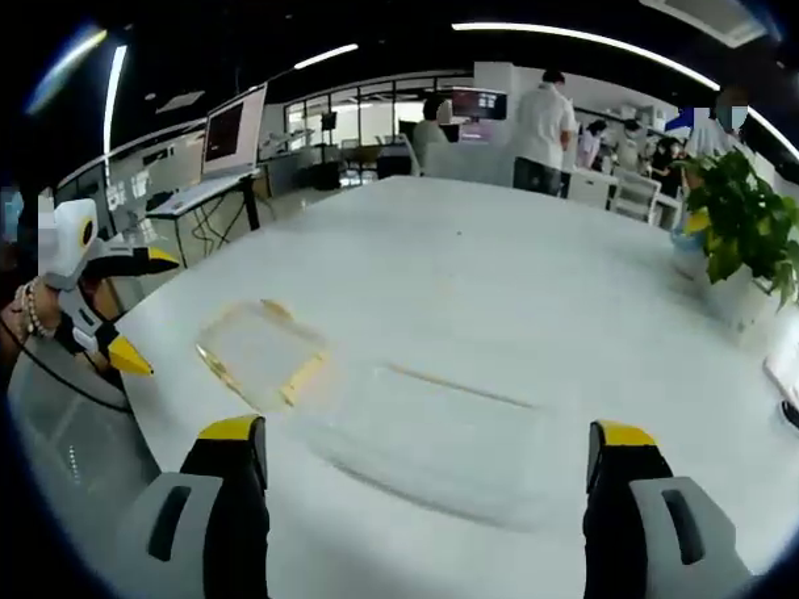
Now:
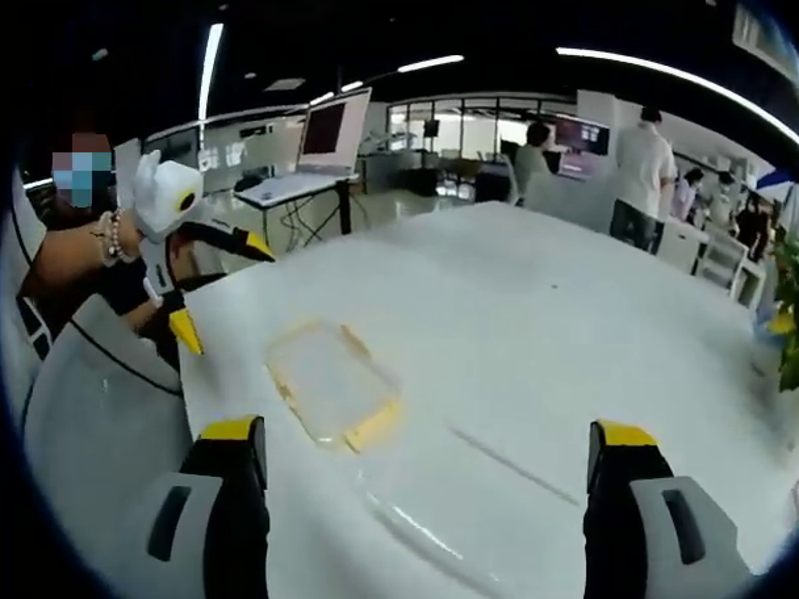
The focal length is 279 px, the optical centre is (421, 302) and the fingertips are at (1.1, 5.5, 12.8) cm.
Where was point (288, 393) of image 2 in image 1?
[223, 371]
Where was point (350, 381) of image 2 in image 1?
[277, 347]
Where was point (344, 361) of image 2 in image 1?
[270, 332]
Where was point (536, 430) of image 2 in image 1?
[471, 355]
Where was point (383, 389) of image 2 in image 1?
[309, 347]
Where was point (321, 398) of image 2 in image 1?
[253, 369]
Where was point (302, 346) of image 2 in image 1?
[229, 328]
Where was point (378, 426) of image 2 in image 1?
[309, 376]
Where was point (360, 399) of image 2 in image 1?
[289, 360]
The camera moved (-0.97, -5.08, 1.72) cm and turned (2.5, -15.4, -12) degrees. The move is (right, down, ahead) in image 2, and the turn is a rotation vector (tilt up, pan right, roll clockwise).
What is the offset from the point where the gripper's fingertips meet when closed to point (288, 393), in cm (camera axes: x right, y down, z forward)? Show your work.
Match in image 1: (223, 371)
Lens distortion: too large to triangulate
Depth by eye ≈ 25.0 cm
Right of the camera ≈ -13.5 cm
Down from the camera ≈ 9.2 cm
From the fingertips = (right, down, depth) - fingertips = (-13.5, 9.2, 25.0) - (1.1, 5.5, 12.8) = (-14.6, 3.7, 12.2) cm
Between the fingers? no
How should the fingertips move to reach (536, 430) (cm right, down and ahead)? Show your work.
Match in image 1: (471, 355)
Lens distortion: too large to triangulate
Depth by eye ≈ 23.7 cm
Right of the camera ≈ 11.4 cm
Down from the camera ≈ 12.6 cm
From the fingertips = (right, down, depth) - fingertips = (11.4, 12.6, 23.7) - (1.1, 5.5, 12.8) = (10.3, 7.1, 10.9) cm
Between the fingers? no
